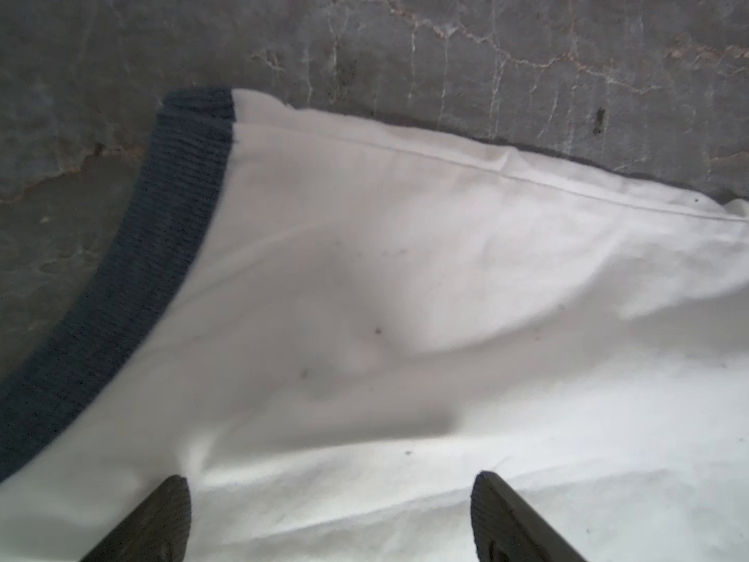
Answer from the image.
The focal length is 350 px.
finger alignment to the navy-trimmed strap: Left: 0.075 meters, up: 0.027 meters
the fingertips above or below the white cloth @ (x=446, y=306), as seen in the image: Below
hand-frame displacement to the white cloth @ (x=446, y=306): Right: 0.036 meters, up: 0.038 meters, forward: 0.036 meters
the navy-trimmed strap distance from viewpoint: 0.085 meters
